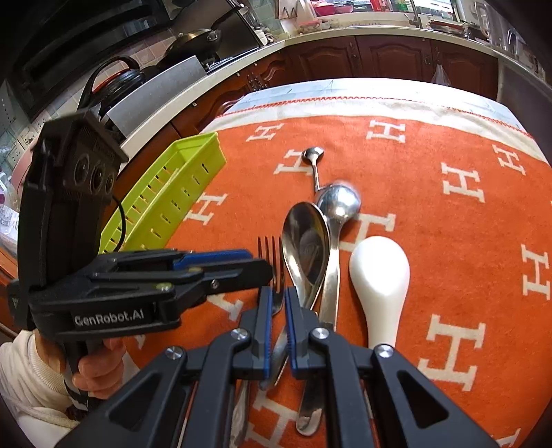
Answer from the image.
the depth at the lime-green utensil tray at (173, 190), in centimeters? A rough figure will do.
21 centimeters
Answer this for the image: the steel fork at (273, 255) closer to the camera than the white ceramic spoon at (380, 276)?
no
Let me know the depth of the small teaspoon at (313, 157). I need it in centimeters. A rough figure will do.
21 centimeters
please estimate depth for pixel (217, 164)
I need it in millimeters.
265 millimeters
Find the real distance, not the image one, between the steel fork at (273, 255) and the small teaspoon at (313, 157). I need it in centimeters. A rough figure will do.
12 centimeters
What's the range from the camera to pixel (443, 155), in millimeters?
156 millimeters
